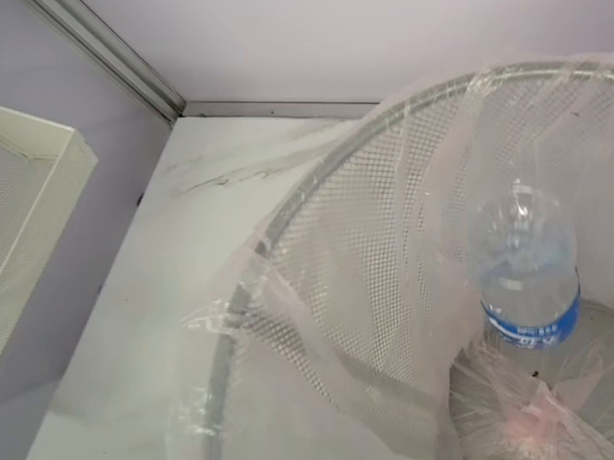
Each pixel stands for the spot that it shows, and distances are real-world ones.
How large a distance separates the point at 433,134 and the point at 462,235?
8.7 centimetres

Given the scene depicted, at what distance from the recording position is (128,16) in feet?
2.293

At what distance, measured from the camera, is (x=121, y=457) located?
2.060 ft

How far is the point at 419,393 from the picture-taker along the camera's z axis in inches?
15.94

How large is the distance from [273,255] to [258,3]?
15.54 inches

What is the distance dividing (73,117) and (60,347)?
25.6cm

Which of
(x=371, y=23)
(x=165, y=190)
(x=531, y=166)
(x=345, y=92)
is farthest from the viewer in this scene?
(x=165, y=190)

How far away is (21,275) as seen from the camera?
55.0cm

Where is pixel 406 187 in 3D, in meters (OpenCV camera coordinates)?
(0.058, -0.023, 0.309)

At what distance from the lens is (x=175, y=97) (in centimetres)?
83.5

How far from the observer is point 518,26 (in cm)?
47.6

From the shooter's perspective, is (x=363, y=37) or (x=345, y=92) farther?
(x=345, y=92)

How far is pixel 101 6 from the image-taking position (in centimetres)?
70.0

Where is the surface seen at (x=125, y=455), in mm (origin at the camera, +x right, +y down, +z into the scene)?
(-172, 212, 625)

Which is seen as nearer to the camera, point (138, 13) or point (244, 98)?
point (138, 13)

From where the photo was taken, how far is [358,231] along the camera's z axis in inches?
11.89

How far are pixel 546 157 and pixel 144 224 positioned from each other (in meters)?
0.567

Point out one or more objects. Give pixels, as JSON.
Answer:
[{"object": "clear liner bag", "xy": [548, 449]}]
